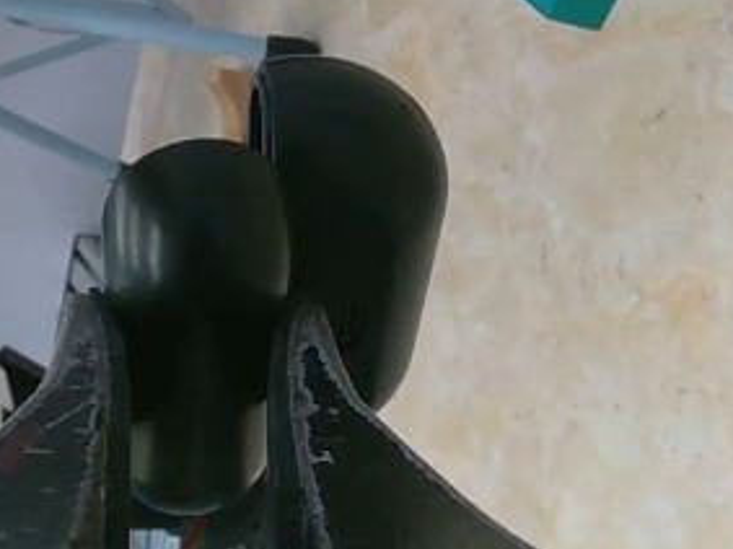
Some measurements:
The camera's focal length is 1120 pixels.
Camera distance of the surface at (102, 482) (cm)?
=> 8.8 cm
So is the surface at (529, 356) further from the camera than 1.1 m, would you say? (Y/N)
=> N
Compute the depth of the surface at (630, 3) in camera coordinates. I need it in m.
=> 0.395 m
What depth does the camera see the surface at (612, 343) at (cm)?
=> 39.6 cm
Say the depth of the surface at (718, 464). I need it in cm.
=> 35.7 cm
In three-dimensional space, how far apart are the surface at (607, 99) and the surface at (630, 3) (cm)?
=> 3.4 cm
